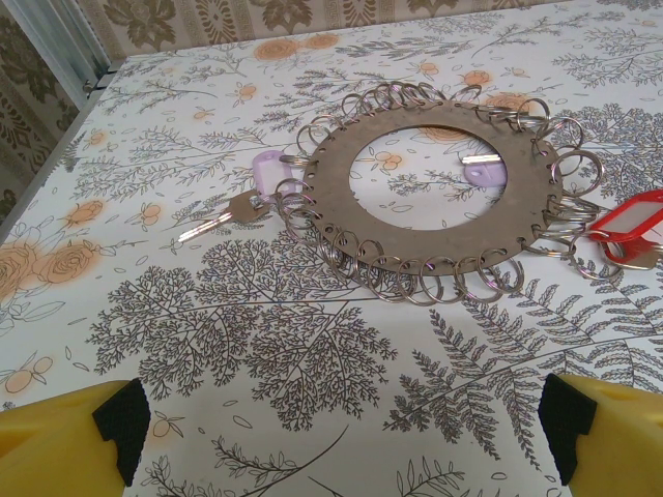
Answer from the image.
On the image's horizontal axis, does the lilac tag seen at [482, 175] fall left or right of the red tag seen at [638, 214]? left
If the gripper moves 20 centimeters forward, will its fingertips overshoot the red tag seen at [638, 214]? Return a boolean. True
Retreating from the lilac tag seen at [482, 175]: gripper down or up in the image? down
